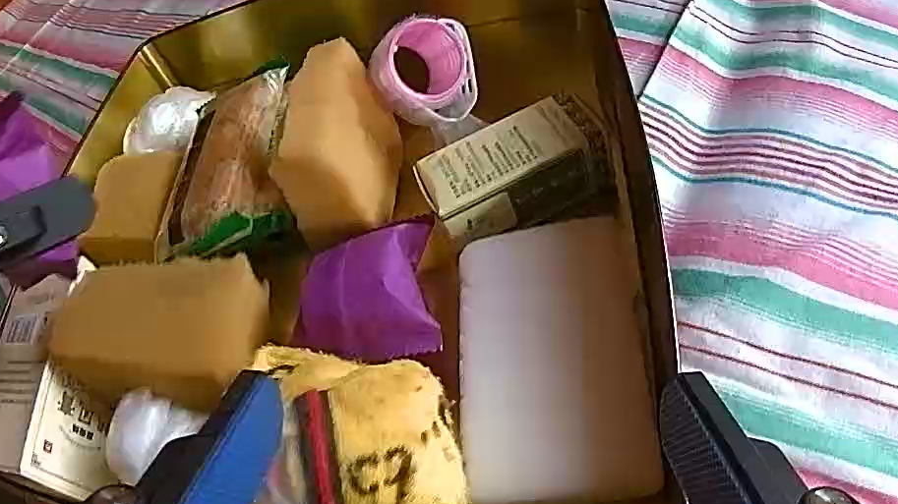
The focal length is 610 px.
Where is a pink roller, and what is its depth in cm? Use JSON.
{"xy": [424, 69], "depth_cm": 24.0}
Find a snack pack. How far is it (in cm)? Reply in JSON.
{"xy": [232, 156], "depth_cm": 24.3}
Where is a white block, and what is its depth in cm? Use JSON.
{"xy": [552, 364], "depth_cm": 17.9}
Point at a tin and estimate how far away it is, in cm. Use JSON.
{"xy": [628, 138], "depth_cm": 20.2}
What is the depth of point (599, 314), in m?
0.186
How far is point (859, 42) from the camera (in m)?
0.261
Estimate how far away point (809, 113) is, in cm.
24.1
